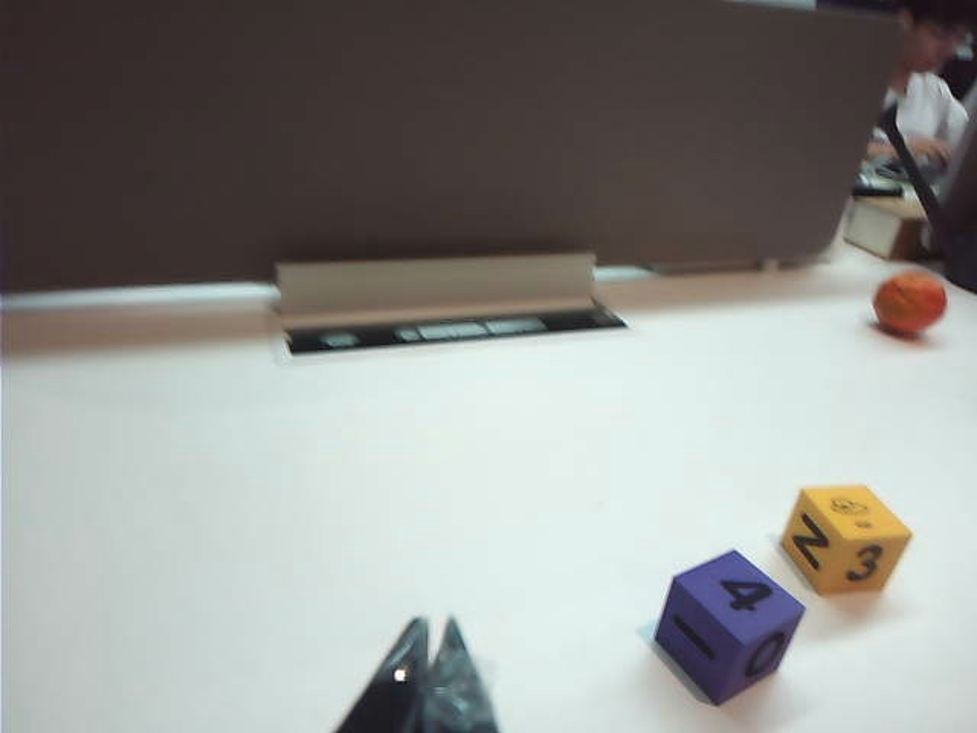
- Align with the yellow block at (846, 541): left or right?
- Right
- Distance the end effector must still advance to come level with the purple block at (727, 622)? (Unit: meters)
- About 0.187 m
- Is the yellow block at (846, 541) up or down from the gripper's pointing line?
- Down
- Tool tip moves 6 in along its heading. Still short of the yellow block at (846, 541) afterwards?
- Yes
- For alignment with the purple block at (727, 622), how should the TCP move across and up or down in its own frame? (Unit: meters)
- Right by 0.124 m, down by 0.209 m
